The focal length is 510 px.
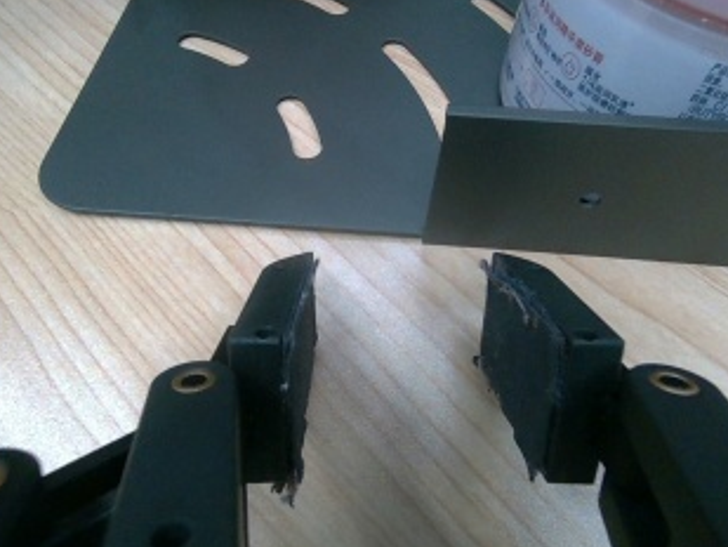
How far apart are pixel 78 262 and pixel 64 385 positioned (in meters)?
0.031

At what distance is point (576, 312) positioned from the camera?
72 millimetres

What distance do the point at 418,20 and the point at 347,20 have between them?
0.076ft

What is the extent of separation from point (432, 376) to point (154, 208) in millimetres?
80

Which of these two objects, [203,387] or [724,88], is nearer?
[203,387]

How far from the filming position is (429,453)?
100mm

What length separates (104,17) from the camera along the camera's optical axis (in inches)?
6.72

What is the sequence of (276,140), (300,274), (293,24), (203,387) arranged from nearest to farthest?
(203,387) < (300,274) < (276,140) < (293,24)

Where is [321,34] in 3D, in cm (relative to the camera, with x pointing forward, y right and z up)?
(16.5, -1.4, 7.7)

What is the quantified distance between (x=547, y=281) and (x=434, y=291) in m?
0.039

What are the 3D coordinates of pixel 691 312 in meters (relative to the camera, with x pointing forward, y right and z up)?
(0.117, 0.074, -0.009)

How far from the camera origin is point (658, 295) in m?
0.119

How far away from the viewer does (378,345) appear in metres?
0.112

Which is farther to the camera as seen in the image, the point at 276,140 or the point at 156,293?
the point at 276,140

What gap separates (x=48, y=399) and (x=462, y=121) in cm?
9.8

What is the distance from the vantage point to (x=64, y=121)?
14.4cm

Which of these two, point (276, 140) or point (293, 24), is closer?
point (276, 140)

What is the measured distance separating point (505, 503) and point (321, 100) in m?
0.114

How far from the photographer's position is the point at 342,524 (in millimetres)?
94

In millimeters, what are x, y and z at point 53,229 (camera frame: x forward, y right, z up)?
(126, -78, 11)

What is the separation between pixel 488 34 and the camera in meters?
0.166

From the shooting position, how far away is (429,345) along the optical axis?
0.112 m

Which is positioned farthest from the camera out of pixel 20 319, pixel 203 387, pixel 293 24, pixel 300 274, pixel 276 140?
pixel 293 24
